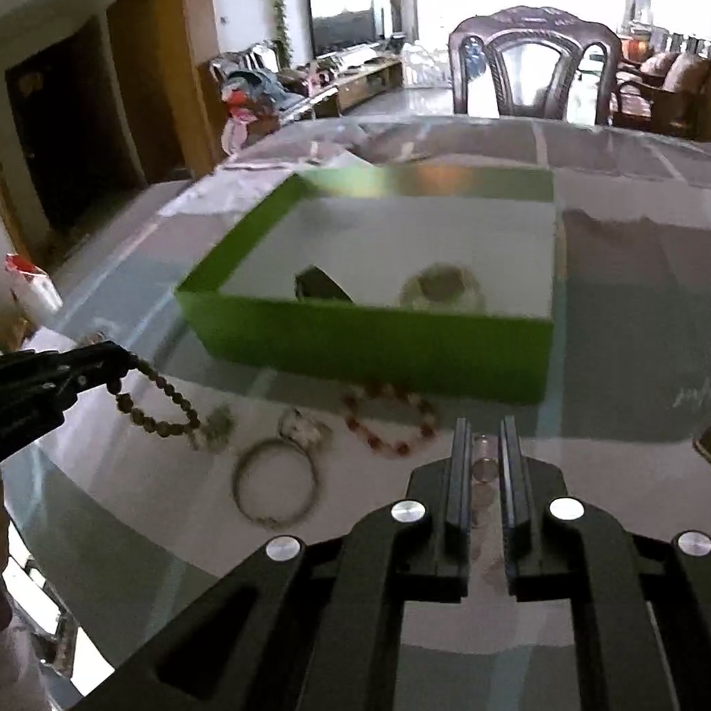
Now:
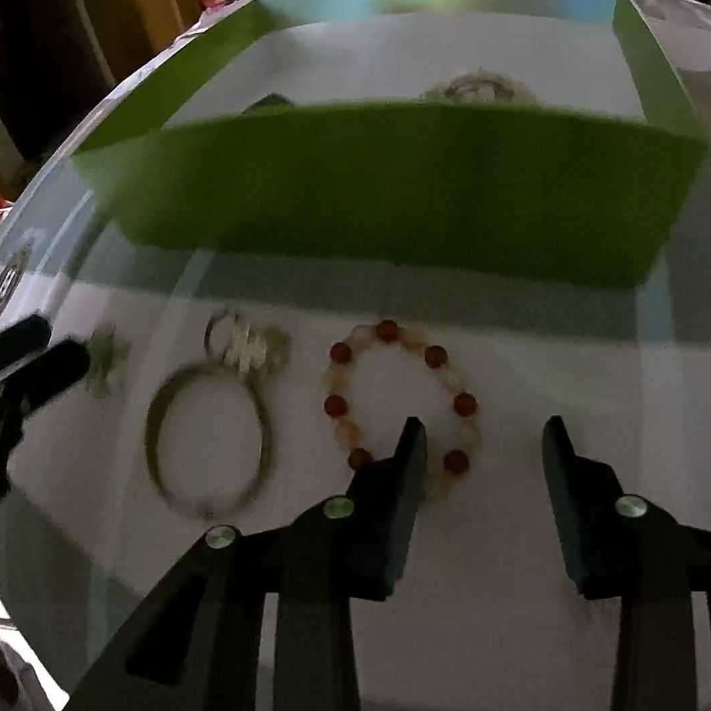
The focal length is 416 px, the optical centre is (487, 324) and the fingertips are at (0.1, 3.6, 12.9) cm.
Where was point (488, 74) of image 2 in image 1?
[448, 267]
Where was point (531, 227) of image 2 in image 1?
[467, 373]
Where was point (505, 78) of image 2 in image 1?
[459, 267]
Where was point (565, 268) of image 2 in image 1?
[493, 394]
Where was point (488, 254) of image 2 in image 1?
[448, 386]
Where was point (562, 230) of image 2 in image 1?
[484, 374]
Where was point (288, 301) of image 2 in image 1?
[327, 407]
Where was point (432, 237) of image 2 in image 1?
[414, 375]
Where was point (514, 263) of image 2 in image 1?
[463, 391]
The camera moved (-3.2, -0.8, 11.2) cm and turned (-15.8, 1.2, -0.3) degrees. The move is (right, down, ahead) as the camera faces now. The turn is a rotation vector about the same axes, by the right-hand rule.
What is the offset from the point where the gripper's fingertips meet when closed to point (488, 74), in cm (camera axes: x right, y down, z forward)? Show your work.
Same point in image 1: (448, 267)
Lens distortion: too large to triangulate
Estimated depth ≈ 17.3 cm
Right of the camera ≈ 0.0 cm
Down from the camera ≈ -12.0 cm
From the fingertips = (right, down, depth) - fingertips = (0.0, -12.0, 17.3) - (0.1, 3.6, 12.9) = (-0.1, -15.6, 4.4) cm
Between the fingers? no
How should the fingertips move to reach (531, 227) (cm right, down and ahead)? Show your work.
Same point in image 1: (467, 373)
Lens distortion: small
Corrected for the turn = (467, 373) rotated by (15.8, -1.2, 0.3) degrees = (458, 257)
Shift in x = 458 - 531 = -73 px
Pixels from centre = 458 - 487 = -29 px
Depth = (focal length · move right - pixels from centre · move ahead) / shift = (416 · (-3.2) - (-29) · 11.2) / (-73) = (-1331.2 - (-324.8)) / (-73) = -1006.4 / (-73) = 13.8 cm
Right of the camera = (x - centre x) · depth / focal length = (531 - 487) · 13.8 / 416 = 1.5 cm
Down from the camera = (y - centre y) · depth / focal length = (227 - 324) · 13.8 / 416 = -3.2 cm
From the fingertips = (right, down, depth) - fingertips = (1.5, -3.2, 13.8) - (0.1, 3.6, 12.9) = (1.4, -6.8, 0.9) cm
Between the fingers? no
